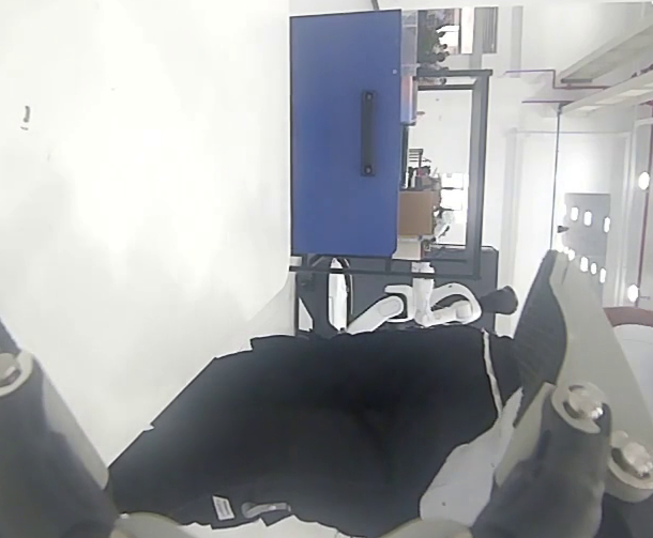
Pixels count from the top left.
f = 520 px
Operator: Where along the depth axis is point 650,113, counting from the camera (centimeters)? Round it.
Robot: 707
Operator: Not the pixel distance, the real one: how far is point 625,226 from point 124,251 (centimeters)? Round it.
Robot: 823
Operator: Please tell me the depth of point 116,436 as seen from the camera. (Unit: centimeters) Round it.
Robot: 32
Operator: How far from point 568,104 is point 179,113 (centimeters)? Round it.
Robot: 790
